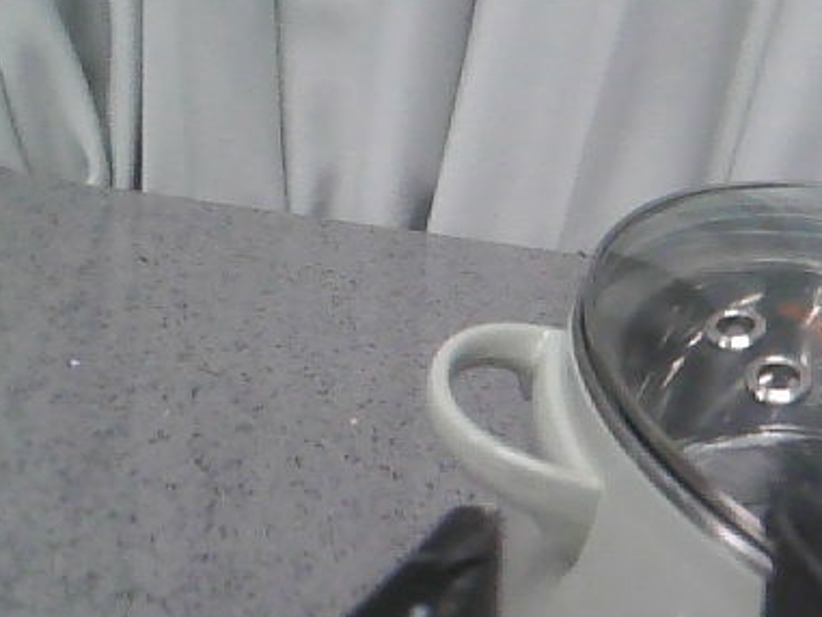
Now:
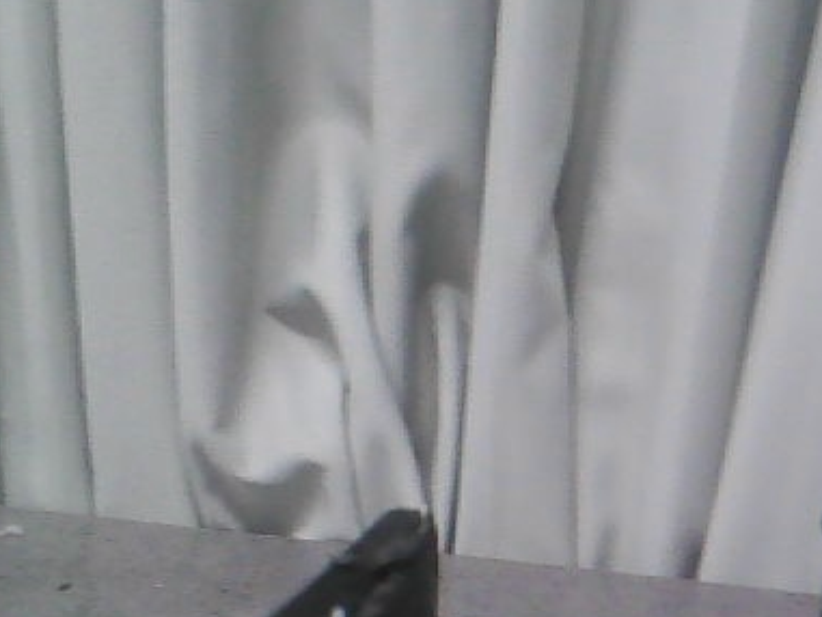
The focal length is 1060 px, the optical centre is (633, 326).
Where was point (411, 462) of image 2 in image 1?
[79, 80]
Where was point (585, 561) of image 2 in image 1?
[300, 206]
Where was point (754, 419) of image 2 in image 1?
[491, 58]
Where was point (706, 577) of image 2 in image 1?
[435, 229]
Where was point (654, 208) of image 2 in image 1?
out of view
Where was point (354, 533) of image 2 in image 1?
[14, 165]
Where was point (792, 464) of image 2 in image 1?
[532, 111]
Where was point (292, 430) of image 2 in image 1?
out of view
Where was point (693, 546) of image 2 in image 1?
[422, 196]
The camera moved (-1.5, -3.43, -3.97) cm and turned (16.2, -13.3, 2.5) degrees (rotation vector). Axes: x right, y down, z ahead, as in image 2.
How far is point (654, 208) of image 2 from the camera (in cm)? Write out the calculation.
Same point in image 1: out of view, so can't triangulate
Depth by eye ≈ 64.1 cm
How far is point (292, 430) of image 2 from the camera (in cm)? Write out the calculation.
Same point in image 1: out of view, so can't triangulate
Depth by eye ≈ 70.2 cm
